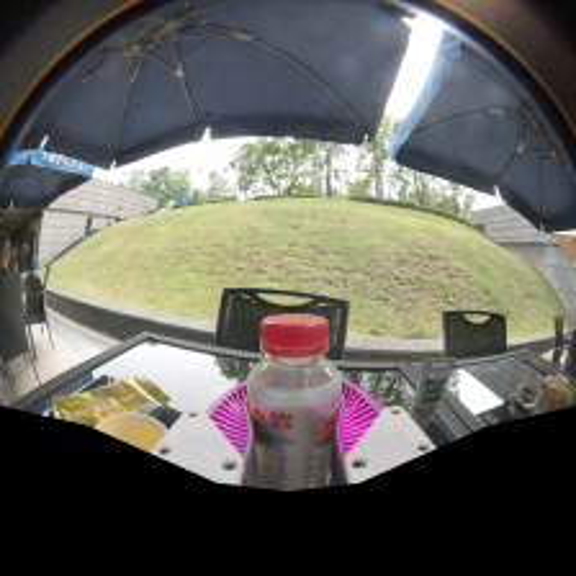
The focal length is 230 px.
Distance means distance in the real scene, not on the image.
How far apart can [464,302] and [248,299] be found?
11.571 ft

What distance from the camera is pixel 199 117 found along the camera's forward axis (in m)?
1.311

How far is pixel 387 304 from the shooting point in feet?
9.122

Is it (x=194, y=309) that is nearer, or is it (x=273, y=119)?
(x=273, y=119)

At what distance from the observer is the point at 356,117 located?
3.970 ft

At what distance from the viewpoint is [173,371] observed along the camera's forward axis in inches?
16.80

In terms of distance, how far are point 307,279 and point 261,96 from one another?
237.2 cm

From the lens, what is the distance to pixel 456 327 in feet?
2.236

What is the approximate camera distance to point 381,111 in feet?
3.588

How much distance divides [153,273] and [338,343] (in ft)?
11.447

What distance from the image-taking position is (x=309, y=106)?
1.197 m

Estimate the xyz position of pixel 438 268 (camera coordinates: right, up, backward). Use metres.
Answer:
(2.559, 0.321, -3.211)

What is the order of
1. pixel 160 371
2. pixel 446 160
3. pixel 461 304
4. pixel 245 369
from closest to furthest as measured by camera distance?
pixel 160 371
pixel 245 369
pixel 446 160
pixel 461 304

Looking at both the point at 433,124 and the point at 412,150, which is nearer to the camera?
the point at 433,124

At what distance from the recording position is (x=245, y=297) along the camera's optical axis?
851 millimetres

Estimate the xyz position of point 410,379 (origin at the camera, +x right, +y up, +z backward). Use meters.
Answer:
(0.296, -0.223, -0.456)

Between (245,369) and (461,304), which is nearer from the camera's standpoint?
(245,369)

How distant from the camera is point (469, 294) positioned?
2849mm

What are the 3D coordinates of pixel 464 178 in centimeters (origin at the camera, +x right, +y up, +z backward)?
(152.8, 94.6, -129.9)

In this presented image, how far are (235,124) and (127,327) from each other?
7.544 ft

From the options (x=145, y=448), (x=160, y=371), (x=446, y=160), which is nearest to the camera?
(x=145, y=448)

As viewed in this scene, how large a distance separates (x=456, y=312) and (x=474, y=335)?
0.472 feet

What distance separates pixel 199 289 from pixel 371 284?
2434mm
